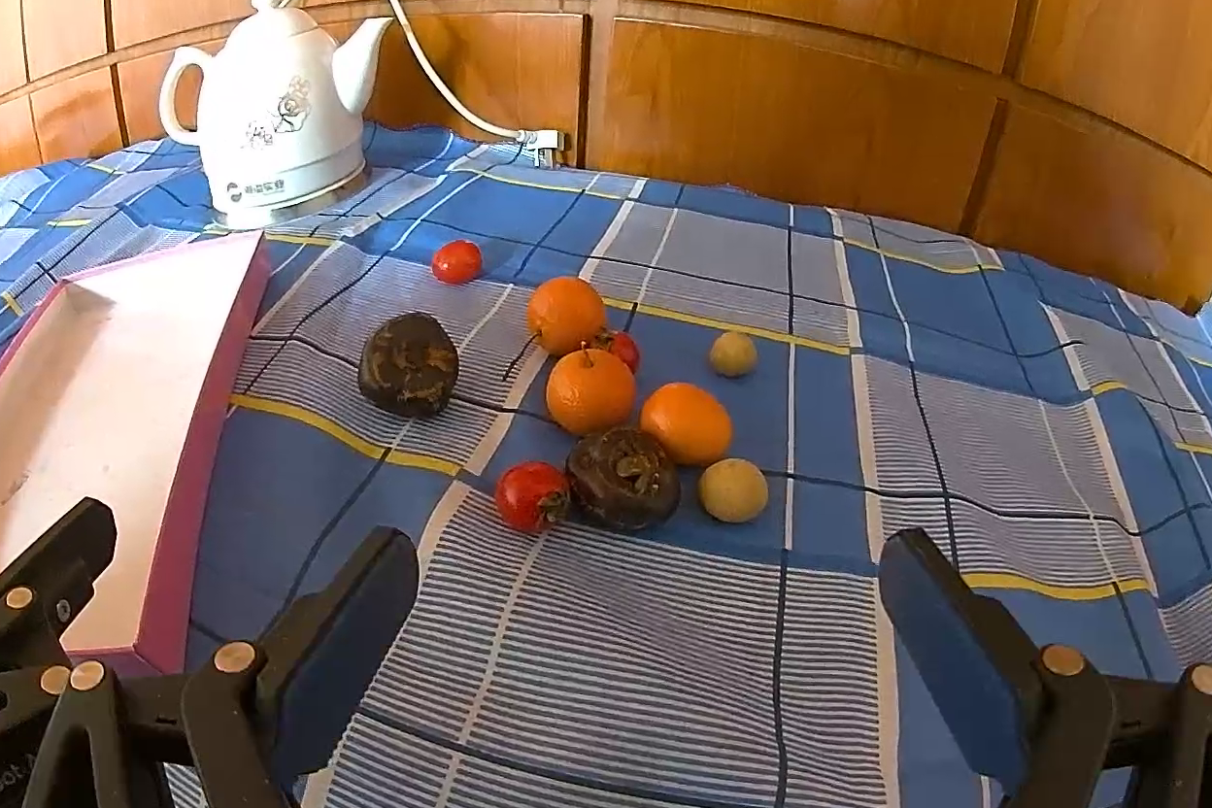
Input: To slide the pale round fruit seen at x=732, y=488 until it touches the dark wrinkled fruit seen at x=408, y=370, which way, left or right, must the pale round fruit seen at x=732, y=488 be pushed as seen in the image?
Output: left
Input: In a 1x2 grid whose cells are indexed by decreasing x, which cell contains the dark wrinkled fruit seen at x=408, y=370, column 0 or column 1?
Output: column 1
